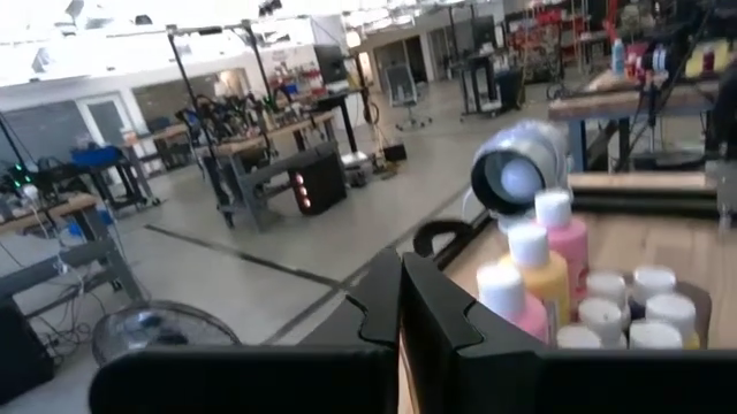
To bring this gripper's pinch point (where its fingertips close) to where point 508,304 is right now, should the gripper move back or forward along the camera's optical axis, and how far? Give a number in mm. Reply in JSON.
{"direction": "forward", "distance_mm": 107}

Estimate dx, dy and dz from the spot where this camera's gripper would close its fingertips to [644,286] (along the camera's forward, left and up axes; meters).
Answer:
(0.168, -0.196, -0.039)

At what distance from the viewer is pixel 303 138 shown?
400.5 centimetres

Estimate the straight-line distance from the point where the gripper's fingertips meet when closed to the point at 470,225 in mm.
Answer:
525

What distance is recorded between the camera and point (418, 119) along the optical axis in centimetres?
565.9

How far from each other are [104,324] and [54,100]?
3.974m

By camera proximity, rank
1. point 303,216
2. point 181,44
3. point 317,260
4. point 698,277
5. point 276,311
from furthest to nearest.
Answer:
point 181,44
point 303,216
point 317,260
point 276,311
point 698,277

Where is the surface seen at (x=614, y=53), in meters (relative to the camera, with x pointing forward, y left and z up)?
(1.832, -1.210, 0.781)

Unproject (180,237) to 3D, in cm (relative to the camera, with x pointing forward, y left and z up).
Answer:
(405.8, 208.4, -29.7)

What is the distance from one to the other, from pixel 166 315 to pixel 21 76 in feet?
13.630

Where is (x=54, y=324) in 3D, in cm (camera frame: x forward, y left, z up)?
(259.6, 222.6, -80.8)

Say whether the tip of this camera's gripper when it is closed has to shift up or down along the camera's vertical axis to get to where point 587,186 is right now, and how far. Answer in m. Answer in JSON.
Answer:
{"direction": "up", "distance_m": 0.062}

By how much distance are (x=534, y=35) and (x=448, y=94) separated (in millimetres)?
1378

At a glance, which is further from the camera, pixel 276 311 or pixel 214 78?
pixel 214 78

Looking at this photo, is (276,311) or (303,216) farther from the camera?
(303,216)

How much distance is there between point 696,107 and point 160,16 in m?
4.685

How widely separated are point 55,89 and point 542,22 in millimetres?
5862

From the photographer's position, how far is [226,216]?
420.7 centimetres

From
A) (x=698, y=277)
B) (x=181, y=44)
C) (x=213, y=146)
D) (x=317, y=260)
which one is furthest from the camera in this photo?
(x=181, y=44)

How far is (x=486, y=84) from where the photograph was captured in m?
5.361

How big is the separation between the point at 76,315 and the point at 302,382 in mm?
3516

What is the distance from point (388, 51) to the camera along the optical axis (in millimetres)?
5110

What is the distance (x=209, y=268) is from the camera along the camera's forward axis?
3.095m

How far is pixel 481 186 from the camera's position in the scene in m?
0.573

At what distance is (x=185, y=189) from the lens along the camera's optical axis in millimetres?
5304

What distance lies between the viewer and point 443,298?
0.244 ft
